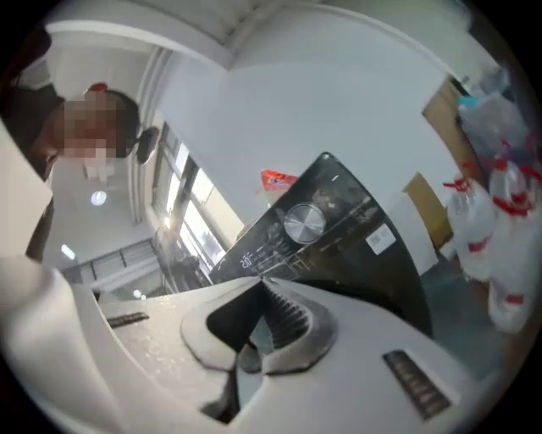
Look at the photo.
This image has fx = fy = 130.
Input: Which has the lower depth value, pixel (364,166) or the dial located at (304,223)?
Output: In the comparison between pixel (364,166) and the dial located at (304,223), the closer to the camera is the dial located at (304,223).
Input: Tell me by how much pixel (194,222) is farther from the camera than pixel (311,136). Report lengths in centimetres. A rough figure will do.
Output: The offset in depth of pixel (194,222) relative to pixel (311,136) is 171 cm.
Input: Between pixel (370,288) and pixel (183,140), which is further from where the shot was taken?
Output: Comparing pixel (370,288) and pixel (183,140), the more distant object is pixel (183,140).
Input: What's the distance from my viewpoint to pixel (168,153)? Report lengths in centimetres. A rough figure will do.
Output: Pixel (168,153) lies at roughly 248 cm from the camera.
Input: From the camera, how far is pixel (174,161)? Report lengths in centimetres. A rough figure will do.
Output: From the viewpoint of this photo, pixel (174,161) is 243 cm away.
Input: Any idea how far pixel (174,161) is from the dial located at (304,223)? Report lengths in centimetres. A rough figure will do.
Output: The dial located at (304,223) lies at a distance from pixel (174,161) of about 336 cm.
